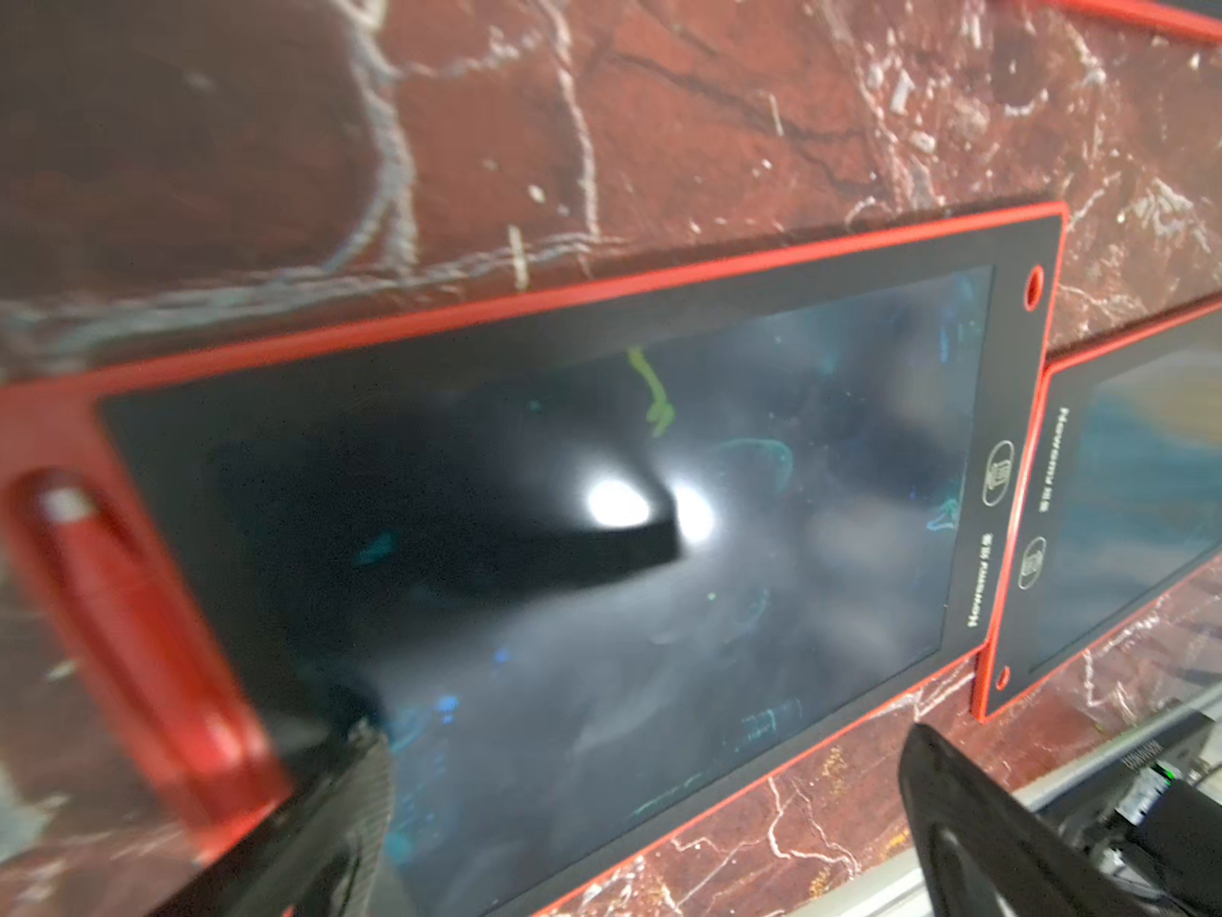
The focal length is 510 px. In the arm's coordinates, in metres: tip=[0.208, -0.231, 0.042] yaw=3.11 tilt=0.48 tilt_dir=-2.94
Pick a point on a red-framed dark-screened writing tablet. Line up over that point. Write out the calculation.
Red-framed dark-screened writing tablet: pixel (602, 529)
Going straight down, the gripper lands at: (594, 657)
Offset right in the image: about 0.003 m
Offset up in the image: about 0.029 m
Image right, in the arm's axes = (cos(yaw), sin(yaw)) = (cos(3.11), sin(3.11)) = (-1.000, 0.032)
Image up, in the arm's axes = (-sin(yaw), cos(yaw)) = (-0.032, -1.000)
Move = offset right * image right + offset up * image up = 0.003 * (-1.000, 0.032) + 0.029 * (-0.032, -1.000) = (-0.004, -0.029) m
New position = tip + move = (0.208, -0.231) + (-0.004, -0.029) = (0.204, -0.260) m
Distance to move = sqrt((-0.004)^2 + (-0.029)^2) = 0.029 m
Already lined up (within 0.02 m)? 0.029 >= 0.02, so no
